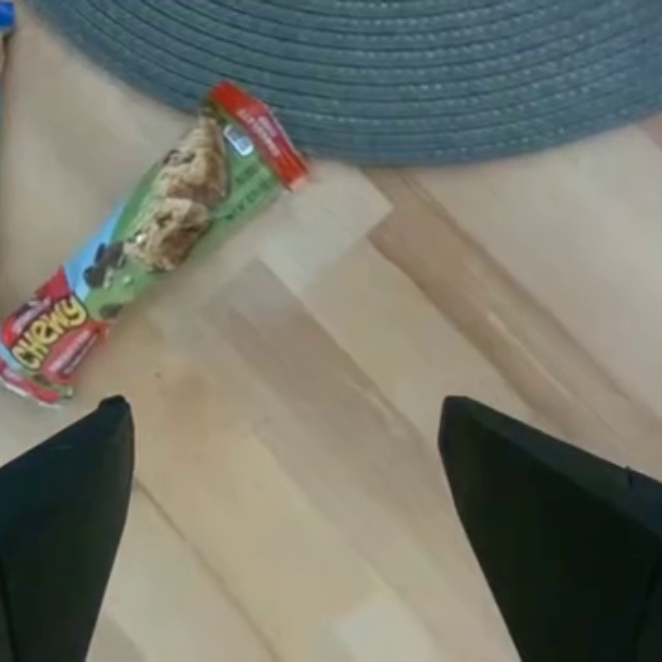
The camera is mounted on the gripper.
Using the gripper's own axes, the move from the fingertips to the green-and-red bar seen at (148, 239) is 4.1 centimetres to the left, 1.6 centimetres up and 9.0 centimetres forward.
